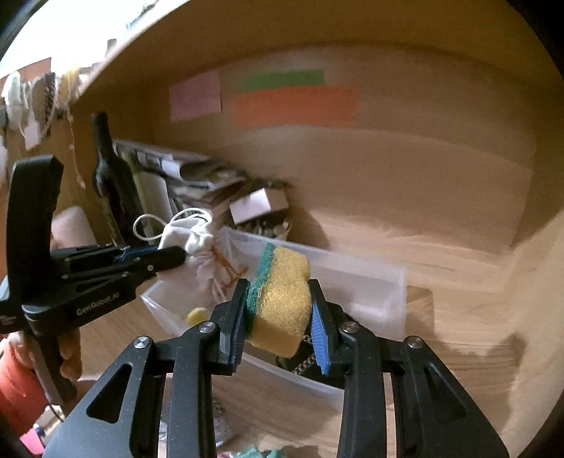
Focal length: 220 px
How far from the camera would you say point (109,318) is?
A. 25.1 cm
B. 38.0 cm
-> A
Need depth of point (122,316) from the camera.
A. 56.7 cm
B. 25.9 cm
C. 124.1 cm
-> B
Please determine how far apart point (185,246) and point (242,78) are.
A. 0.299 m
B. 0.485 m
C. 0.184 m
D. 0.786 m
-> A
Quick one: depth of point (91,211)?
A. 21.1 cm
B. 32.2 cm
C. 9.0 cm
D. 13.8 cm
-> B
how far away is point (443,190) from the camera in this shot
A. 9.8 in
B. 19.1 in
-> A
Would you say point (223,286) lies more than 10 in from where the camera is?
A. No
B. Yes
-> A
